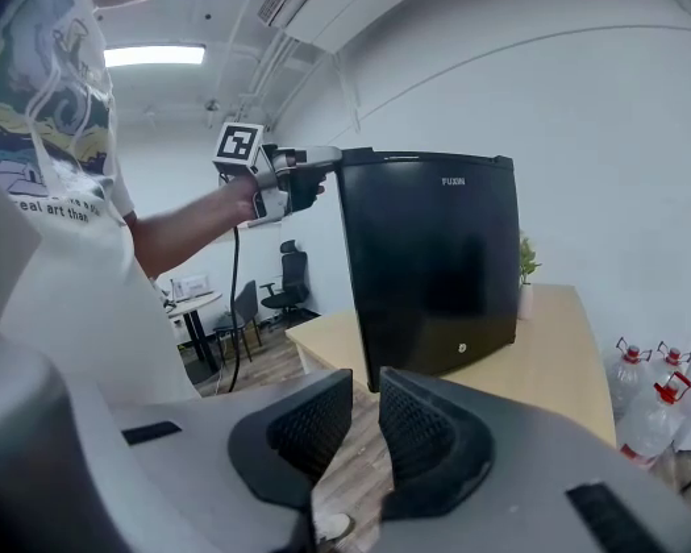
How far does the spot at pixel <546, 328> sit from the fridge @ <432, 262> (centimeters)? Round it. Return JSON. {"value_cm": 50}
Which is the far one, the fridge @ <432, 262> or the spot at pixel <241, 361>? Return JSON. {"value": "spot at pixel <241, 361>"}
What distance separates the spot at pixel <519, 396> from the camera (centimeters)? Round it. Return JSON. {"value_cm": 27}
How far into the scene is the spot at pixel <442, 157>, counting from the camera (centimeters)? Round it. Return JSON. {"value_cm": 30}
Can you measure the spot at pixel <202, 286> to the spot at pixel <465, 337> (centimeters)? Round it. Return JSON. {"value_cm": 225}
